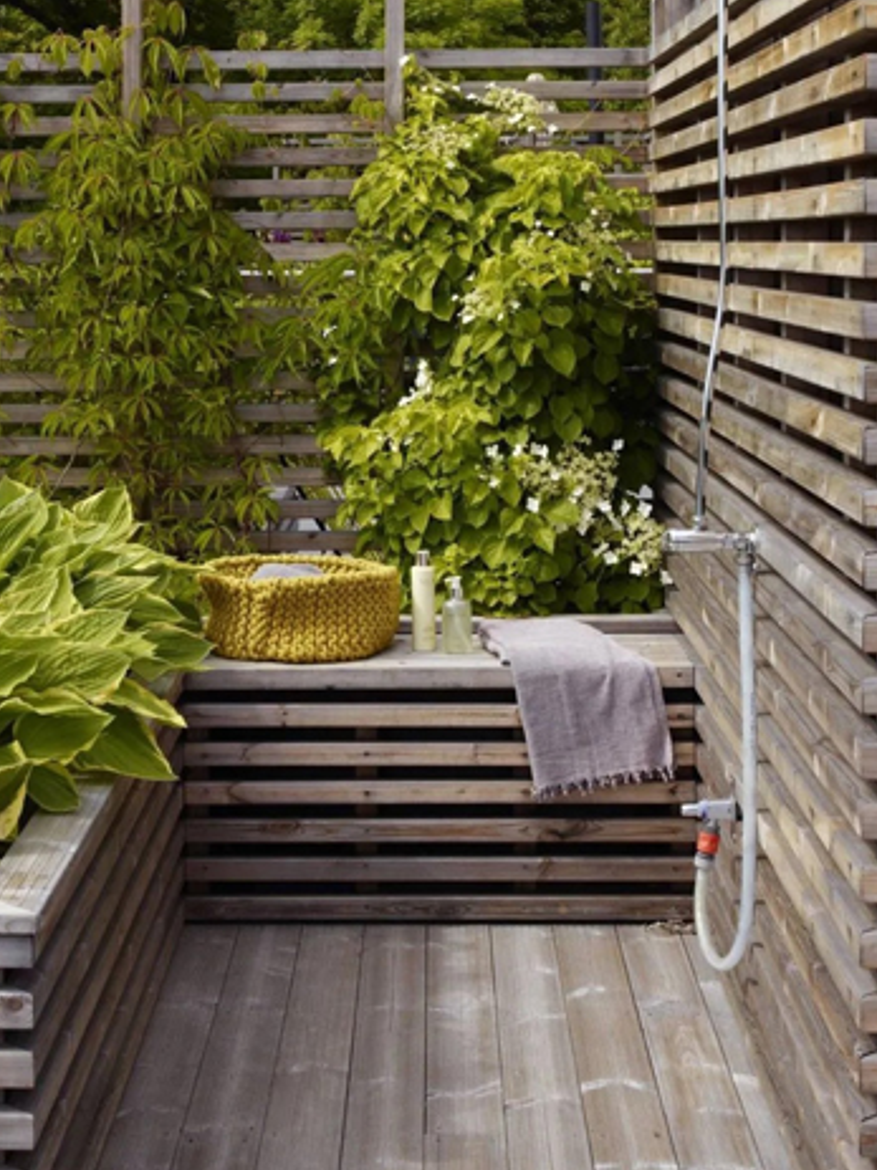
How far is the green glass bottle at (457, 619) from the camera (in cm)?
487.5
